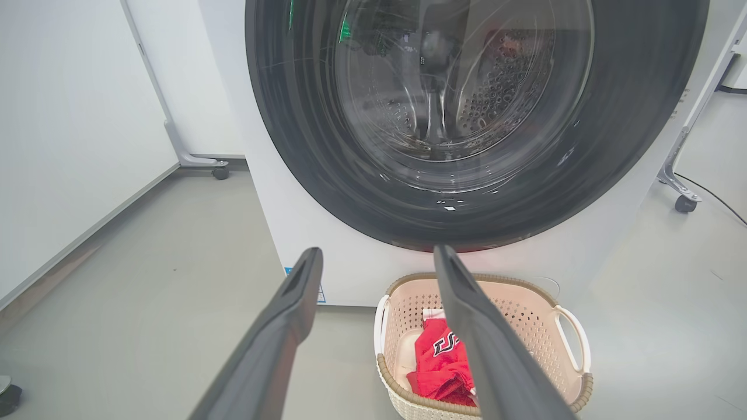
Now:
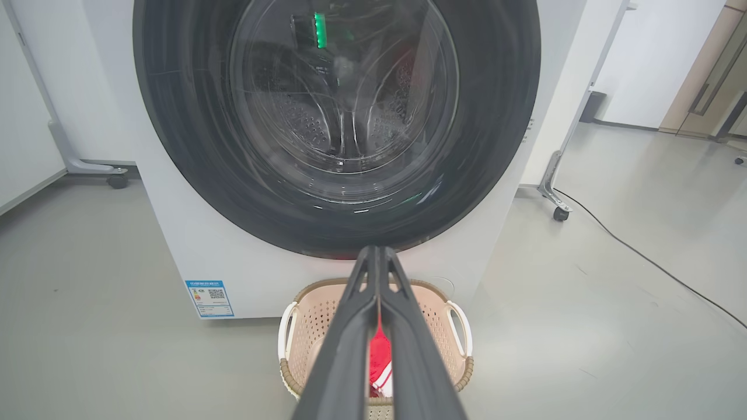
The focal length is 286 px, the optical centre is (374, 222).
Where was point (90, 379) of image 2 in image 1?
[207, 351]
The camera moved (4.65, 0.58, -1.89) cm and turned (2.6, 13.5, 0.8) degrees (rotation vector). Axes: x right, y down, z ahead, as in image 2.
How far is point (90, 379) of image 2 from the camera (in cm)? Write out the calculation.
Match in image 1: (207, 351)
Lens distortion: too large to triangulate
Depth by eye ≈ 40.4 cm
